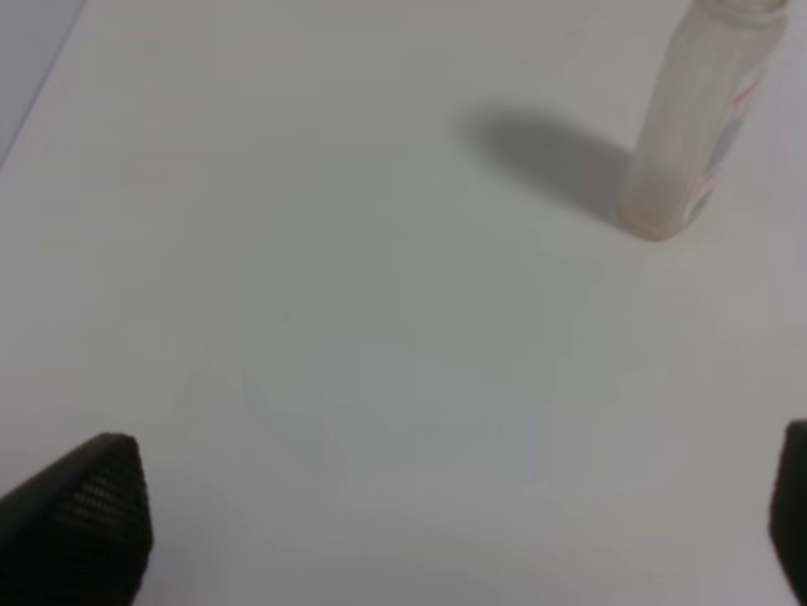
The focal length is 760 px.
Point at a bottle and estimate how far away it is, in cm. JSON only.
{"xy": [724, 41], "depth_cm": 35.9}
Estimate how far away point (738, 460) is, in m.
0.380
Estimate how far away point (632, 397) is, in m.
0.399
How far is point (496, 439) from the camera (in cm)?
38.4
